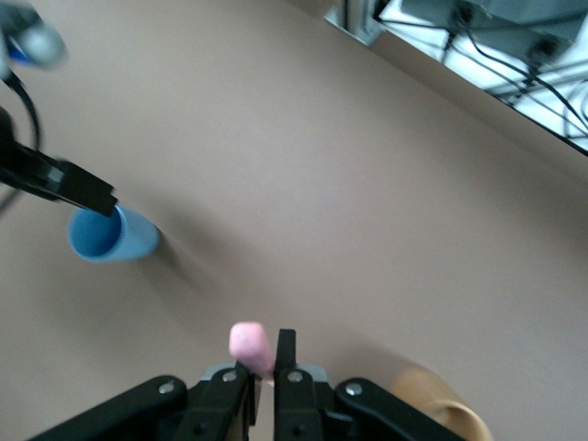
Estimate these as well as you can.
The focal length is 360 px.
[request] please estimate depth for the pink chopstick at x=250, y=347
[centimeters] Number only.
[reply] 12.3
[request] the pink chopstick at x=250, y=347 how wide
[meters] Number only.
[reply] 0.015
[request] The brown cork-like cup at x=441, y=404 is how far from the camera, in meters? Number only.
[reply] 0.350
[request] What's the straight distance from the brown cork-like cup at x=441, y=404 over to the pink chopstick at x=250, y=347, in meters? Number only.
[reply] 0.310
